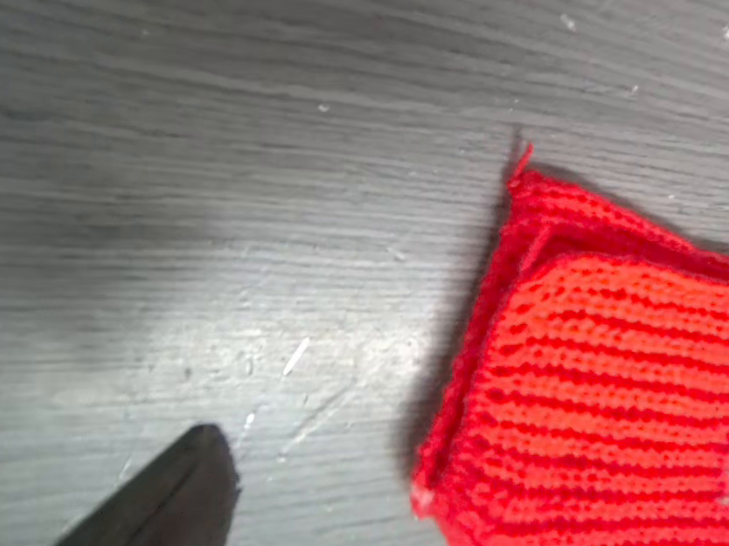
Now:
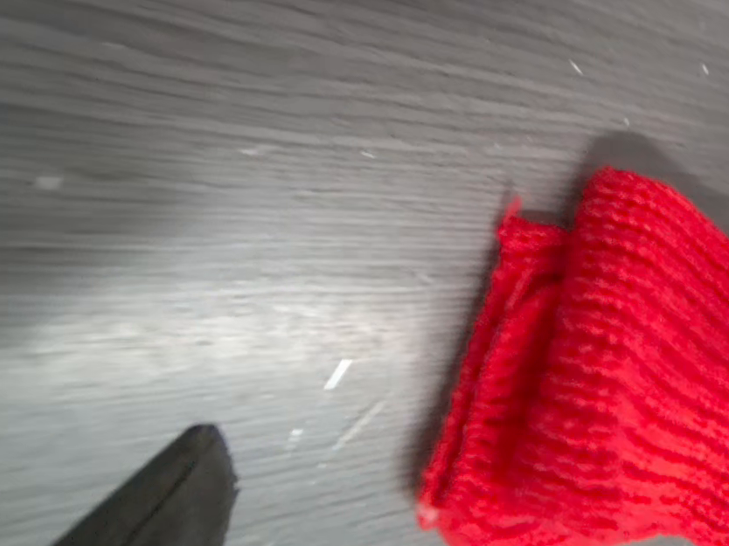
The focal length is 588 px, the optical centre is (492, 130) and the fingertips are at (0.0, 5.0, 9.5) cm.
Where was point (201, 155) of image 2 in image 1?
[125, 98]
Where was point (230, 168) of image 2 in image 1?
[160, 114]
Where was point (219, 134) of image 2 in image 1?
[149, 77]
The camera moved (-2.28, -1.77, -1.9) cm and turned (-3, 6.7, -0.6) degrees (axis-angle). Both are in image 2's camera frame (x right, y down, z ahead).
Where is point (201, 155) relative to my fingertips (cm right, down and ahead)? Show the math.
In image 1: (125, 98)
Lens distortion: small
Corrected for the turn = (125, 98) rotated by (3, -6.7, 0.6) degrees = (20, 58)
Disparity in x = 20 - 201 = -181 px
Pixels from centre = 20 - 492 = -472 px
Depth = (focal length * move right - pixels from centre * move ahead) / disparity = (588 * (-2.28) - (-472) * (-1.9)) / (-181) = (-1340.64 - 896.8) / (-181) = -2237.44 / (-181) = 12.4 cm
Right of the camera = (x - centre x) * depth / focal length = (201 - 492) * 12.4 / 588 = -6.1 cm
Down from the camera = (y - centre y) * depth / focal length = (155 - 130) * 12.4 / 588 = 0.5 cm
Offset = (right, down, depth) - fingertips = (-6.1, 0.5, 12.4) - (0.0, 5.0, 9.5) = (-6.1, -4.5, 2.9) cm
Is that point where the fingertips would close? no
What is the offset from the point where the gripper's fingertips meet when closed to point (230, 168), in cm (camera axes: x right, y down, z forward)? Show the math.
In image 1: (160, 114)
Lens distortion: small
Corrected for the turn = (160, 114) rotated by (3, -6.7, 0.6) degrees = (62, 76)
Disparity in x = 62 - 230 = -168 px
Pixels from centre = 62 - 492 = -430 px
Depth = (focal length * move right - pixels from centre * move ahead) / disparity = (588 * (-2.28) - (-430) * (-1.9)) / (-168) = (-1340.64 - 817) / (-168) = -2157.64 / (-168) = 12.8 cm
Right of the camera = (x - centre x) * depth / focal length = (230 - 492) * 12.8 / 588 = -5.7 cm
Down from the camera = (y - centre y) * depth / focal length = (168 - 130) * 12.8 / 588 = 0.8 cm
Offset = (right, down, depth) - fingertips = (-5.7, 0.8, 12.8) - (0.0, 5.0, 9.5) = (-5.7, -4.2, 3.3) cm
Is that point where the fingertips would close? no
